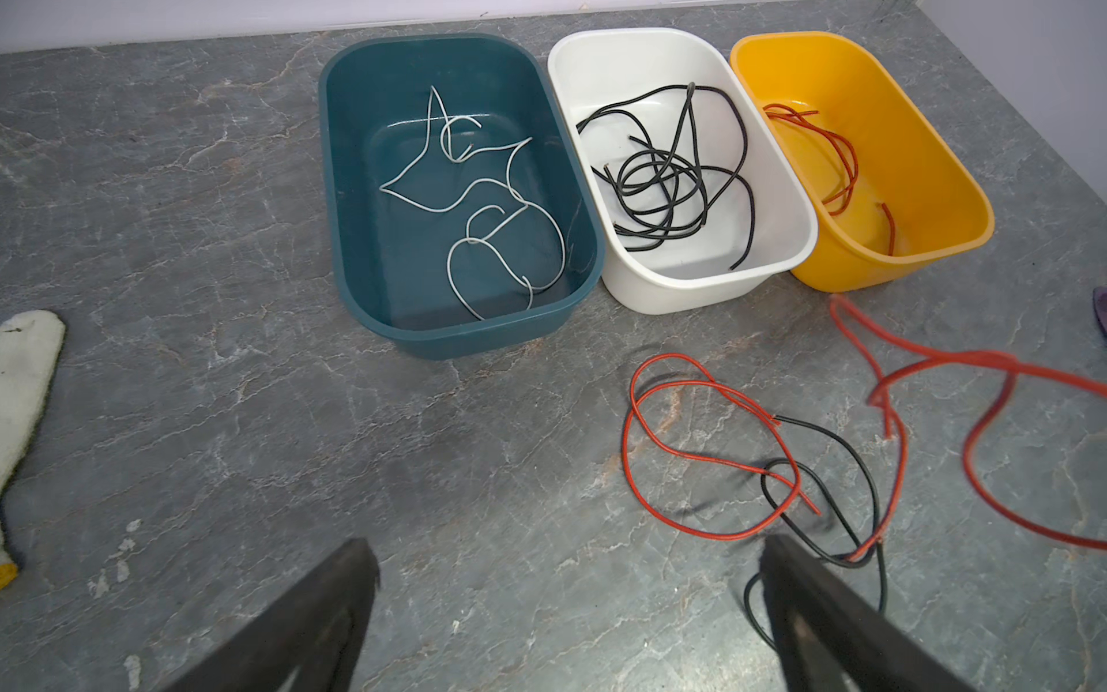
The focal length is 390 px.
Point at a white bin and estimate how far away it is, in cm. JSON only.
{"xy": [609, 66], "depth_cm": 36.1}
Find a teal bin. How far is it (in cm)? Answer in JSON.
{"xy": [390, 241], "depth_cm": 30.4}
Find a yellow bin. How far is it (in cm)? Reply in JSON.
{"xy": [809, 70], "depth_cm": 40.6}
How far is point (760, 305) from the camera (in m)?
0.333
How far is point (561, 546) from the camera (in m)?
0.245
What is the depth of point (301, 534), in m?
0.231
